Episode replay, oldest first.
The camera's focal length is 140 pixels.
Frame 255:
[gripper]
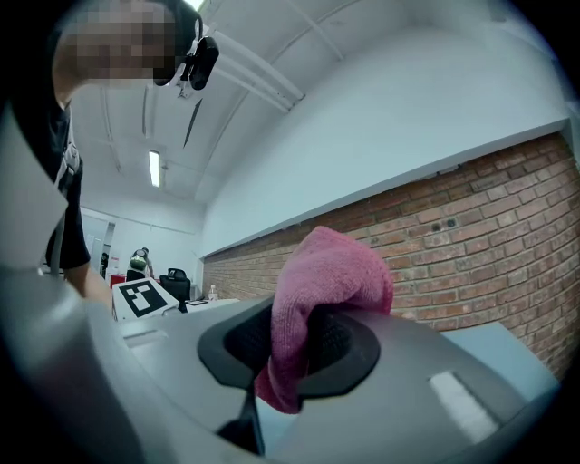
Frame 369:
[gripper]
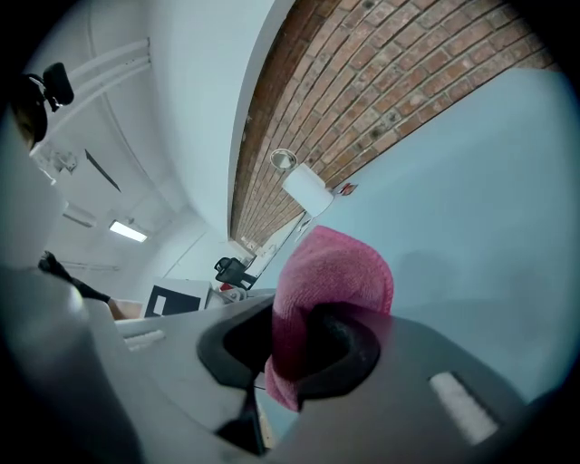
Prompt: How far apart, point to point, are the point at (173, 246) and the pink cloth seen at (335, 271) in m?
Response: 4.85m

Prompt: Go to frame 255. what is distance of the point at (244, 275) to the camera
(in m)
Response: 1.50m

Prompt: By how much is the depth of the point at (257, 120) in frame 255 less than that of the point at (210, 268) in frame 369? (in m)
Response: 1.83m

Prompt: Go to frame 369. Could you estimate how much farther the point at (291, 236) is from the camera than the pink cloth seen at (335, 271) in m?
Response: 0.65m

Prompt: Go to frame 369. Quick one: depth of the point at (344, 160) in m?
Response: 0.60m

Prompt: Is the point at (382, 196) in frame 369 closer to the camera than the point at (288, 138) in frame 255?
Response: Yes

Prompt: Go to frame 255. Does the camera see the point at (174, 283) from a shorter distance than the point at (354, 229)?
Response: No

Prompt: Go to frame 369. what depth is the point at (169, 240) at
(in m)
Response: 3.27m

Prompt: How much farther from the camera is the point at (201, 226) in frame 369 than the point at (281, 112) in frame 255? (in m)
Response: 2.13m

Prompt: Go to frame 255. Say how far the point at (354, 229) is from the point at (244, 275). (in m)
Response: 1.32m

